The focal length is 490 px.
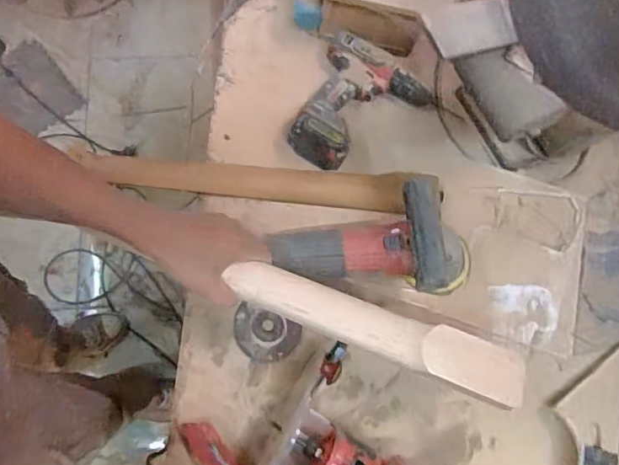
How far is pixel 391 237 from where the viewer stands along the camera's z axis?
2.039 ft

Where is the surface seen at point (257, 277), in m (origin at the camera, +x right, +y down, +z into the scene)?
(-0.059, 0.047, 0.540)

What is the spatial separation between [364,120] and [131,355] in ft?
2.879

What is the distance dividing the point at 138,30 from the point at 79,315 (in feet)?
2.999

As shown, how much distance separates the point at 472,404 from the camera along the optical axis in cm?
67.8

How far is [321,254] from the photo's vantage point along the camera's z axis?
63.3cm

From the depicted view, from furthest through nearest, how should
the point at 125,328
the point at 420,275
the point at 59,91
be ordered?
the point at 59,91, the point at 125,328, the point at 420,275

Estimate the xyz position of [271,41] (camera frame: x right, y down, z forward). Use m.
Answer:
(-0.064, -0.317, 0.788)

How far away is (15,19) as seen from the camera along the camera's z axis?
1447mm

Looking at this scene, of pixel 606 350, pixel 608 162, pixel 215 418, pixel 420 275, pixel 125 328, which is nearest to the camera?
pixel 420 275

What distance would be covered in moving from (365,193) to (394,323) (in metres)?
0.222

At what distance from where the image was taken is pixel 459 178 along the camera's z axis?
2.494 ft

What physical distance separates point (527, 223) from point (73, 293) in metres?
1.096

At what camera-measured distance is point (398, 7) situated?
26.05 inches

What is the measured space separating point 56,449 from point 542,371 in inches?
24.73

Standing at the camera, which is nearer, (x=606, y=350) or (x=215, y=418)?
(x=215, y=418)

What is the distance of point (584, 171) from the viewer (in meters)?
0.772

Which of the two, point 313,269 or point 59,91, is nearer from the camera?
point 313,269

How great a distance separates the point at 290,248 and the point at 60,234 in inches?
36.93

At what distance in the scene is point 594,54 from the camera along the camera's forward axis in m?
0.455

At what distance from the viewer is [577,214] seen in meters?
0.762

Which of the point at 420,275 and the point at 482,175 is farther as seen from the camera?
the point at 482,175

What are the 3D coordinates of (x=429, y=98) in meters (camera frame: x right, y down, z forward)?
(0.183, -0.209, 0.768)
